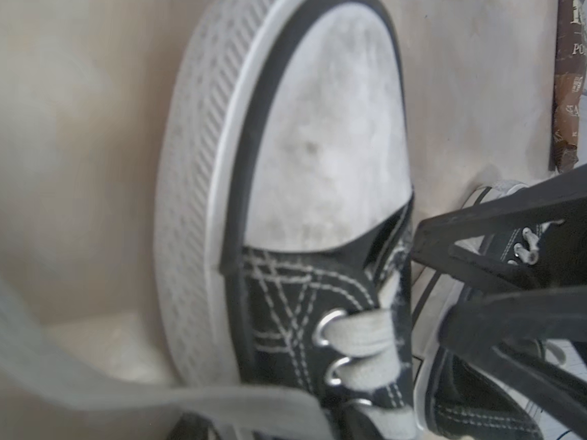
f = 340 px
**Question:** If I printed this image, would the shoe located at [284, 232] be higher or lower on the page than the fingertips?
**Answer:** Higher.

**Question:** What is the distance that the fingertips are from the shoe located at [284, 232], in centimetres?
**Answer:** Around 5.7 centimetres.

